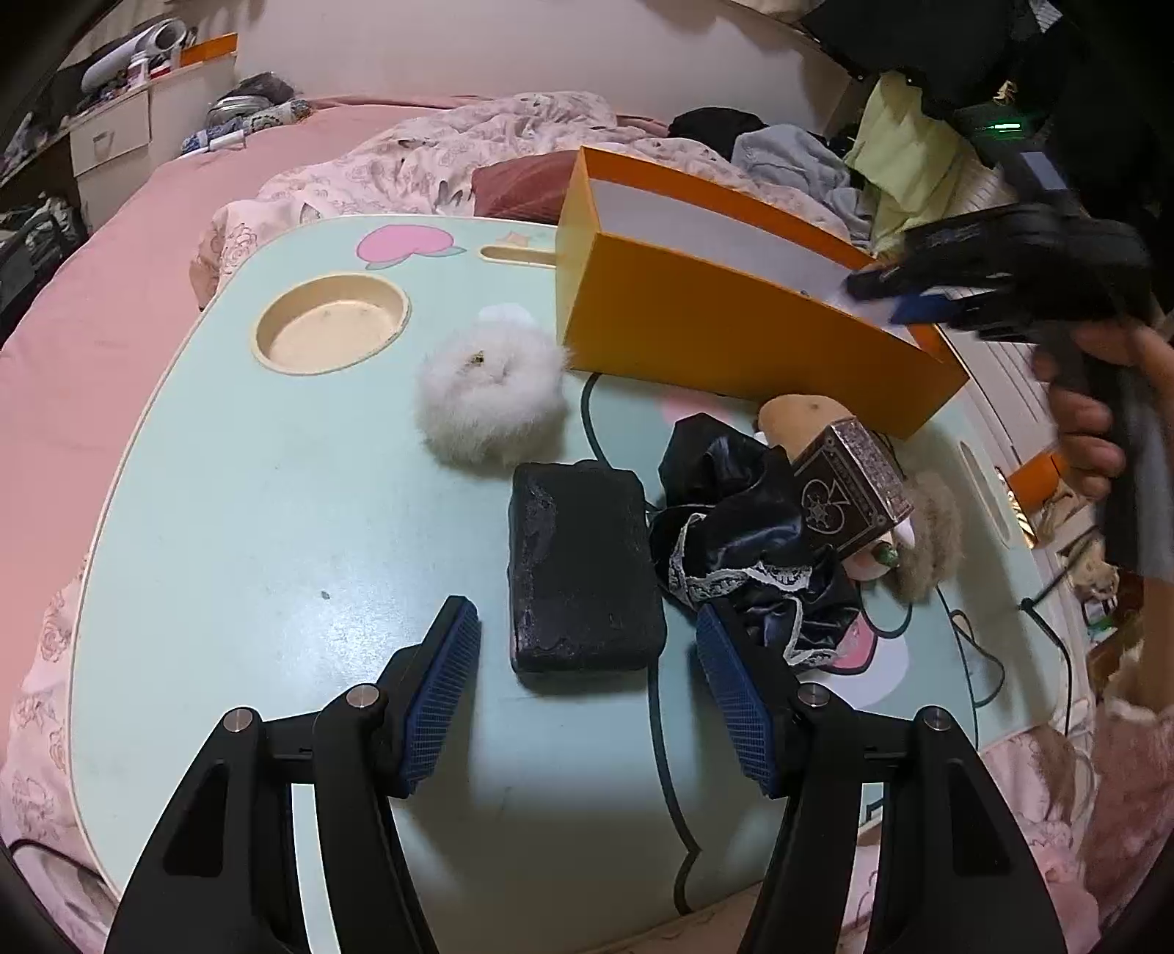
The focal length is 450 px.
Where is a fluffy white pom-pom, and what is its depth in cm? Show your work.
Pixel: (491, 398)
Edge pixels: (417, 392), (562, 392)
Size in the image = 562 − 417 = 145 px
Actual size ≈ 4.9 cm
Distance from the camera = focal length × actual size / size in the image = 450 × 4.9 / 145 = 15.2 cm
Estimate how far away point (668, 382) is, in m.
0.204
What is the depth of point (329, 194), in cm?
28.2
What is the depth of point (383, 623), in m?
0.118
